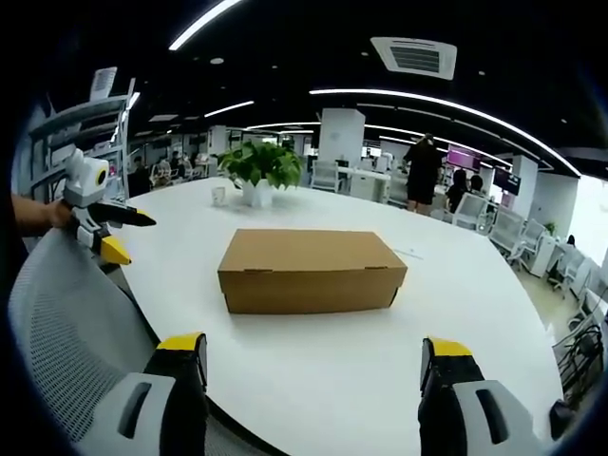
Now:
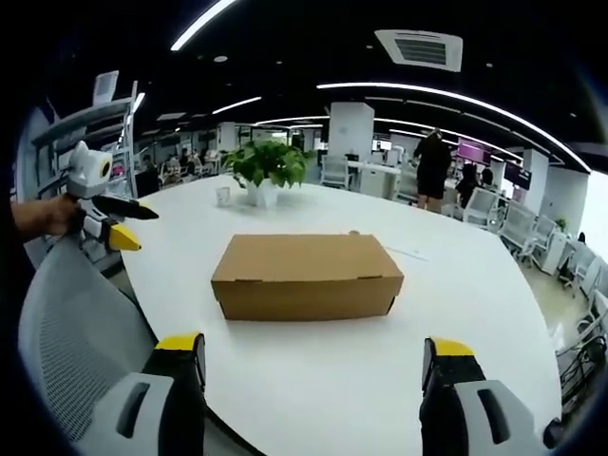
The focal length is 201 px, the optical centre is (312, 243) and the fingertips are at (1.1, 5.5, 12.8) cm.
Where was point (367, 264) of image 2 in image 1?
[371, 256]
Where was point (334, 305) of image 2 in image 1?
[339, 297]
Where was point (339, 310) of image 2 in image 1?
[344, 302]
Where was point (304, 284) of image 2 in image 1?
[311, 274]
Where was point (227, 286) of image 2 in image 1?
[234, 277]
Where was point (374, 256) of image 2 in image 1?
[377, 250]
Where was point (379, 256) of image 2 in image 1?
[382, 250]
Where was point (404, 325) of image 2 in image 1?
[405, 318]
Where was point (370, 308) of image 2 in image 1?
[374, 300]
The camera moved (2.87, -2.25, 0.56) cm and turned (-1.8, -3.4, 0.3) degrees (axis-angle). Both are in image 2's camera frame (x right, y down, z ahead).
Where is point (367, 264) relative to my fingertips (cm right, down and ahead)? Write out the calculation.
In image 1: (371, 256)
Lens distortion: small
Corrected for the turn = (371, 256) rotated by (1.8, 3.4, -0.3) degrees = (384, 250)
Shift in x = 384 − 367 = 17 px
Pixels from centre = 384 − 312 = 72 px
Depth = (focal length × move right − pixels from centre × move ahead) / shift = (201 × 2.87 − 72 × 0.56) / 17 = (576.87 − 40.32) / 17 = 536.55 / 17 = 31.6 cm
Right of the camera ≈ 8.8 cm
Down from the camera ≈ 3.3 cm
From the fingertips = (right, down, depth) − fingertips = (8.8, 3.3, 31.6) − (1.1, 5.5, 12.8) = (7.7, -2.2, 18.8) cm
Would the fingertips close on that exact spot? no
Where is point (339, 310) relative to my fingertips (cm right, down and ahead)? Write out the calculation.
In image 1: (344, 302)
Lens distortion: small
Corrected for the turn = (344, 302) rotated by (1.8, 3.4, -0.3) degrees = (356, 296)
Shift in x = 356 − 339 = 17 px
Pixels from centre = 356 − 312 = 44 px
Depth = (focal length × move right − pixels from centre × move ahead) / shift = (201 × 2.87 − 44 × 0.56) / 17 = (576.87 − 24.64) / 17 = 552.23 / 17 = 32.5 cm
Right of the camera ≈ 4.5 cm
Down from the camera ≈ 11.2 cm
From the fingertips = (right, down, depth) − fingertips = (4.5, 11.2, 32.5) − (1.1, 5.5, 12.8) = (3.4, 5.7, 19.7) cm
Would the fingertips close on that exact spot? no
